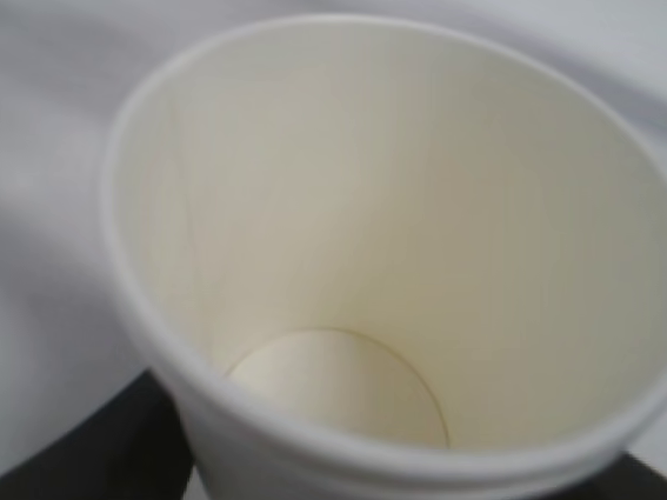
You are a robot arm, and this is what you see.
Depth to the point at <446, 382>, please. Tell me briefly.
Seen from the camera, the point at <446, 382> lies at a depth of 5.3 inches.
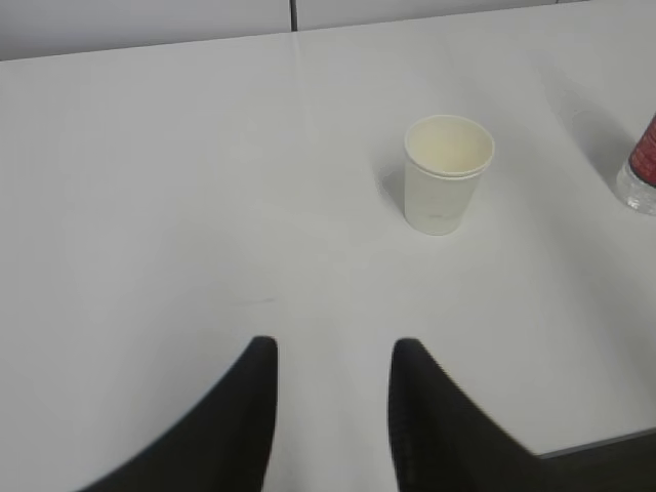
Depth to the point at <521, 423>, please. Tell me briefly.
Seen from the camera, the point at <521, 423> lies at a depth of 13.5 inches.
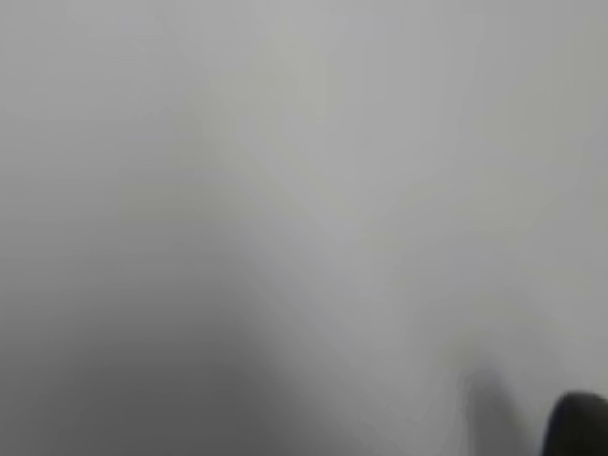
Depth to the point at <285, 264>, please. Tell me briefly.
Seen from the camera, the point at <285, 264> lies at a depth of 6.7 inches.
